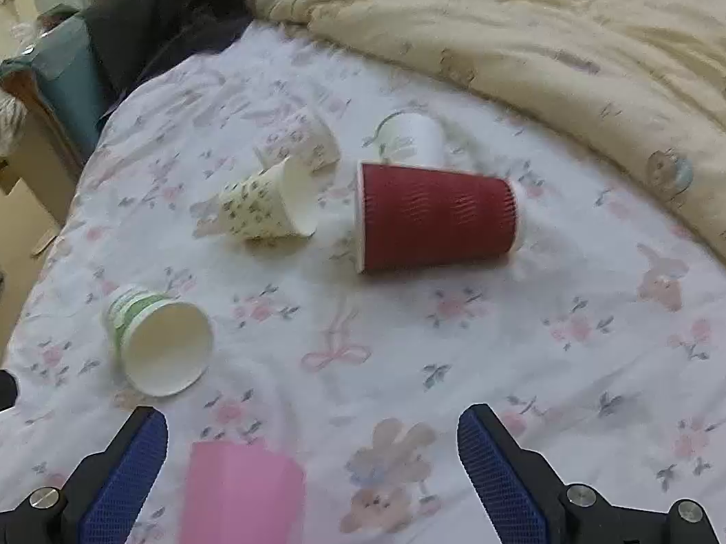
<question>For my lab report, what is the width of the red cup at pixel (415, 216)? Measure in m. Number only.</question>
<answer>0.069</answer>
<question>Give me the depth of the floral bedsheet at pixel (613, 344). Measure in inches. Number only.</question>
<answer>9.4</answer>
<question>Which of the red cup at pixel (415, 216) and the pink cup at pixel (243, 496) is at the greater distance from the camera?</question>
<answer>red cup</answer>
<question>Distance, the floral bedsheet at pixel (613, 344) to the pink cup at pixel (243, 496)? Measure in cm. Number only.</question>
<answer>25.9</answer>
